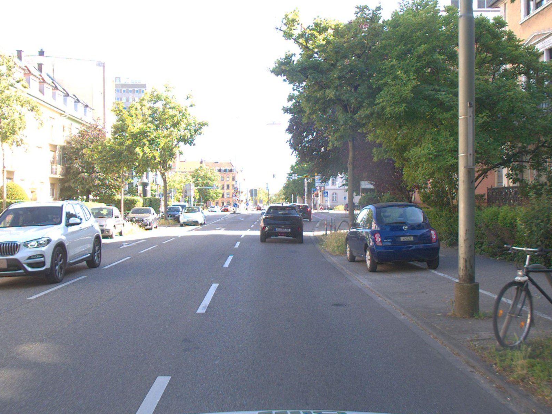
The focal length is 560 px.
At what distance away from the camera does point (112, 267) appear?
14105mm

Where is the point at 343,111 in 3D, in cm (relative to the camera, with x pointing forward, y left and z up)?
(1819, -220, 295)

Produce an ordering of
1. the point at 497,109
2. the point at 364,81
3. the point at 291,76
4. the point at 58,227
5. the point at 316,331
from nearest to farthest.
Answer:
the point at 316,331, the point at 58,227, the point at 497,109, the point at 291,76, the point at 364,81

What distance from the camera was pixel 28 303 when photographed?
8952mm

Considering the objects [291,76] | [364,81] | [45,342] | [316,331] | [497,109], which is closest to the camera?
[45,342]

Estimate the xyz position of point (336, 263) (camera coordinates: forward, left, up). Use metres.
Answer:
(15.24, -1.64, -1.46)

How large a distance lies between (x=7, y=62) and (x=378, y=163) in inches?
638

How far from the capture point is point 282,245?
841 inches

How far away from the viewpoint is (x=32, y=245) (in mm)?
11043

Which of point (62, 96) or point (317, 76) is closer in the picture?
point (317, 76)

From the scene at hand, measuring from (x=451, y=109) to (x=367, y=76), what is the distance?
131 inches

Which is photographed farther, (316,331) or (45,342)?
(316,331)

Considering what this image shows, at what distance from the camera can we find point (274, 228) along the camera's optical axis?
2178 centimetres

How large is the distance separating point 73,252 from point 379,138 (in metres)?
13.6

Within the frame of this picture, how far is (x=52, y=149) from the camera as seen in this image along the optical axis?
171 feet

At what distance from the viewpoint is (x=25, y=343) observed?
238 inches

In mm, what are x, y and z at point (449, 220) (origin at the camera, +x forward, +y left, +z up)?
(18926, -5869, -443)

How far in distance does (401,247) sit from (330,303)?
408 centimetres

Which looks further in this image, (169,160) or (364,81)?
(169,160)

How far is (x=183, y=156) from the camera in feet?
147

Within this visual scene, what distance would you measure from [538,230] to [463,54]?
5.76 metres

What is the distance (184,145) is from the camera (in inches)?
1795

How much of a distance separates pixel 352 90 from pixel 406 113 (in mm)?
2471
